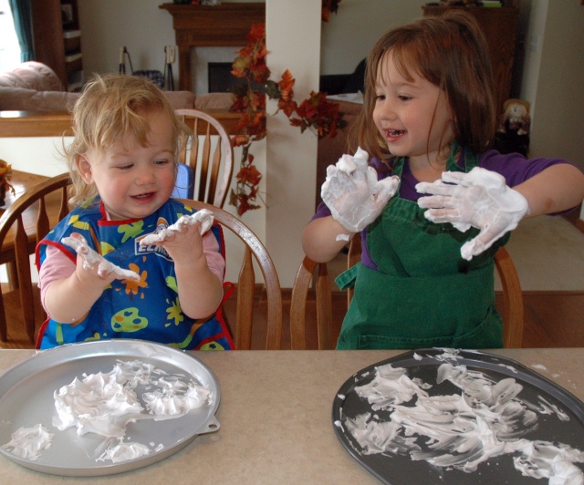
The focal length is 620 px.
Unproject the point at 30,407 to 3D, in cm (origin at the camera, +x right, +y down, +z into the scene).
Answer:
(-36, 23, 86)

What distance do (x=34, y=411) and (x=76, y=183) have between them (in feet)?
1.81

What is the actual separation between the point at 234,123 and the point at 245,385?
1.92 m

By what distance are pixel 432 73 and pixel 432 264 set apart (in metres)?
0.37

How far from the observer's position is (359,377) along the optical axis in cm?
92

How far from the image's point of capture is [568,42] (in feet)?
16.5

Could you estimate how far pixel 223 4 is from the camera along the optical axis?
6625 mm

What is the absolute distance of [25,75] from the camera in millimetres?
4898

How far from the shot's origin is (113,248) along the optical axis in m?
1.22

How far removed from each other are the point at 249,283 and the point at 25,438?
0.59 metres

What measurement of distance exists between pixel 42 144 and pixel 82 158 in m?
1.76

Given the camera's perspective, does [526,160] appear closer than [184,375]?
No

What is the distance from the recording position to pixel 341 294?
3.30 meters

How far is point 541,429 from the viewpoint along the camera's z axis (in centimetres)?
82

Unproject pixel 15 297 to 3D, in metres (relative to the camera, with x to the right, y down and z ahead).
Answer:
(-0.83, 0.17, 1.86)

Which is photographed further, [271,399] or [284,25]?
[284,25]

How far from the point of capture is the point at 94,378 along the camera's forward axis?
92cm

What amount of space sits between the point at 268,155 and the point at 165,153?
170 centimetres

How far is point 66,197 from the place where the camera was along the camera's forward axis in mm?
1674

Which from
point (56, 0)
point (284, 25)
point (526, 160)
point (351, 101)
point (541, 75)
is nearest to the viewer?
point (526, 160)

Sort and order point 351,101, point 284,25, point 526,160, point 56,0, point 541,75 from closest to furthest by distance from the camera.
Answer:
point 526,160 < point 284,25 < point 351,101 < point 541,75 < point 56,0

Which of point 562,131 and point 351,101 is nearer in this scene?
point 351,101

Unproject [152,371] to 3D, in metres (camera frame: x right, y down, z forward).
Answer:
(-0.22, 0.20, 0.96)
